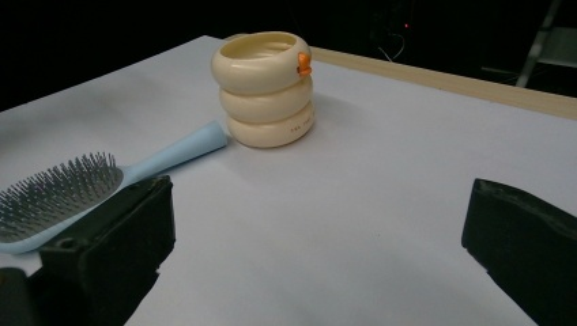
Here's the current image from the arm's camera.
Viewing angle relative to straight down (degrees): 50
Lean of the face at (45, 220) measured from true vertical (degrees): 75
